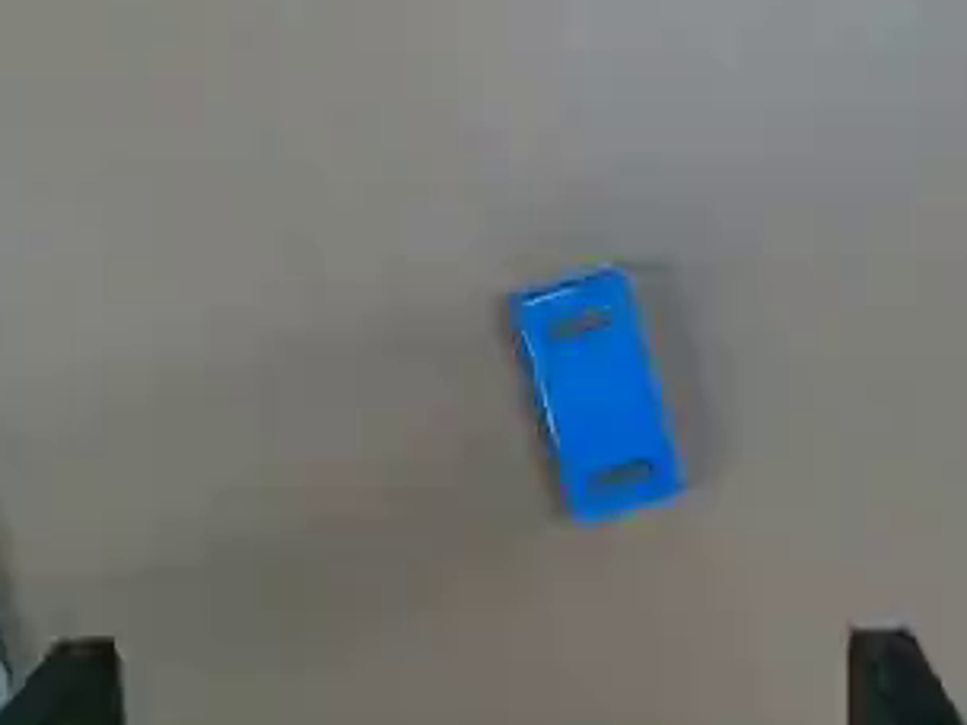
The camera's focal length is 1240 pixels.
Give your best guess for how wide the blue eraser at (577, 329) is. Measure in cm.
Roughly 5.3 cm.
